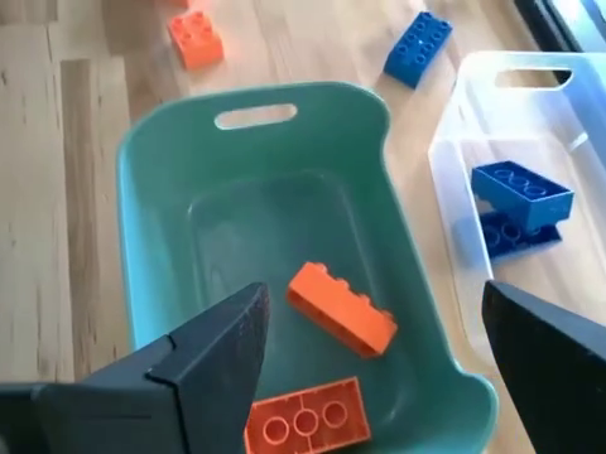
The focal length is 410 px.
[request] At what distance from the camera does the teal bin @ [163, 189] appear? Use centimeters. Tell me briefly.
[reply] Along the camera's viewing axis, the teal bin @ [163, 189] is 24.8 cm out.
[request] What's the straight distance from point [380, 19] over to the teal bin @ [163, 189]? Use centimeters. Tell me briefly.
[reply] The distance separating point [380, 19] and the teal bin @ [163, 189] is roughly 25.3 cm.
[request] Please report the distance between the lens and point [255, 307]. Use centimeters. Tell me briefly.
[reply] The range from the camera to point [255, 307] is 9.4 cm.
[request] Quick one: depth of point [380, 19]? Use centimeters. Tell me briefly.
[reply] Point [380, 19] sits 36.4 cm from the camera.
